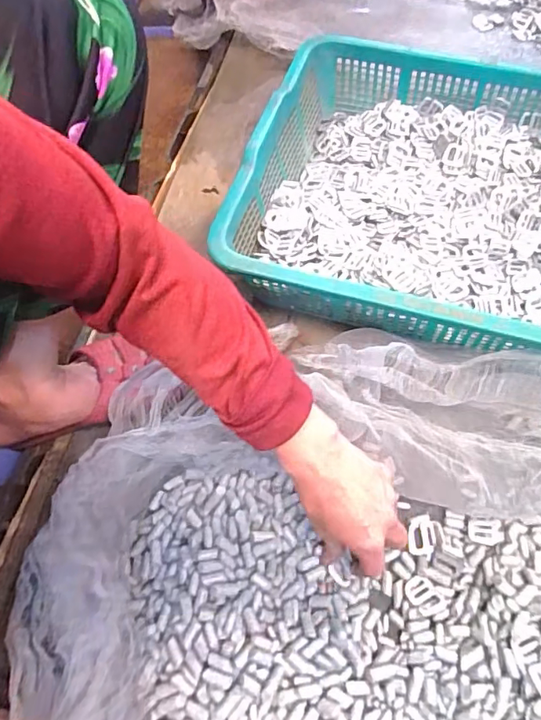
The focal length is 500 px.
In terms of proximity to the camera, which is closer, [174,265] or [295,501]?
[174,265]

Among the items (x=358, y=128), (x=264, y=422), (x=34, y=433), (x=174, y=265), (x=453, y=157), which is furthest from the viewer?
(x=358, y=128)

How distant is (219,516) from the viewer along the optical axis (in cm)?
48.9

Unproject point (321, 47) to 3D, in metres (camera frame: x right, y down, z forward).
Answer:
(0.067, -0.408, 0.596)

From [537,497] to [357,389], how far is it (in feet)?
0.646

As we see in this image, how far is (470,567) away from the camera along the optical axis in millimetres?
468

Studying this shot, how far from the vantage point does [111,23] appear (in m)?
0.312

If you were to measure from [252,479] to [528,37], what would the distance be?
85.6 cm

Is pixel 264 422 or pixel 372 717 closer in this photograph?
pixel 264 422

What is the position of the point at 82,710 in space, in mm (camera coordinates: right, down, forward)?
(-113, 214, 373)

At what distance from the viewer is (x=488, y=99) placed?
1.943 feet

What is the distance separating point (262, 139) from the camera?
53.1cm

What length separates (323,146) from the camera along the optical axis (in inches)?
26.56

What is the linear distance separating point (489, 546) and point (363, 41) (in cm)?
59.5

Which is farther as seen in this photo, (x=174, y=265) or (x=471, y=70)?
(x=471, y=70)

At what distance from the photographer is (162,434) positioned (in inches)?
17.47

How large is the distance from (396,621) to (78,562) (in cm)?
26.8

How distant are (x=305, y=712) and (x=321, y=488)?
17.5 centimetres

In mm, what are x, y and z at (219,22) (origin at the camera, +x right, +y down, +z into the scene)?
(-86, -575, 790)

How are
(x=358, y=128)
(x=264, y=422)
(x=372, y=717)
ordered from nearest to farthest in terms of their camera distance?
(x=264, y=422), (x=372, y=717), (x=358, y=128)

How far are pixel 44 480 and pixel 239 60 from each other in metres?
0.711

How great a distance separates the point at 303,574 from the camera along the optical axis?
48.2 cm

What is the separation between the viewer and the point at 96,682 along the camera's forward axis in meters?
0.383
